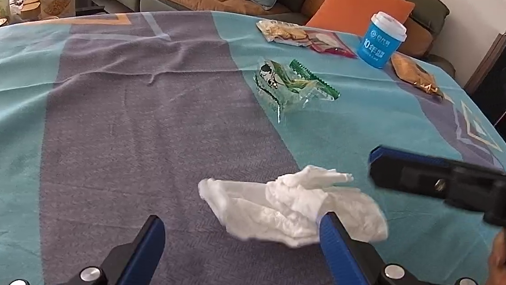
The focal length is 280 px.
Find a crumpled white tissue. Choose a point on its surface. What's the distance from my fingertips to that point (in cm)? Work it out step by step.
Where the fingertips would meet: at (242, 217), depth ≈ 13.1 cm
Crumpled white tissue: at (283, 207), depth ≈ 13.6 cm
Ahead = object depth - fingertip depth = 13.6 - 13.1 = 0.5 cm
Right of the fingertips ≈ 2.1 cm
Down from the fingertips ≈ -0.4 cm
Distance = sqrt(ahead^2 + right^2 + down^2) = sqrt(0.5^2 + 2.1^2 + (-0.4)^2) = 2.2 cm
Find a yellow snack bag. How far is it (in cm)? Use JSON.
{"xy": [413, 75], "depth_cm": 37.6}
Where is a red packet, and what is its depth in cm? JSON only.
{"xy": [328, 43], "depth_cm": 34.9}
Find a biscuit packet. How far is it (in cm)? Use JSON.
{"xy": [281, 29], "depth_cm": 31.8}
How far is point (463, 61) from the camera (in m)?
1.167
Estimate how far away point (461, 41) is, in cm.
112.9
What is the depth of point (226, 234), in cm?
14.0
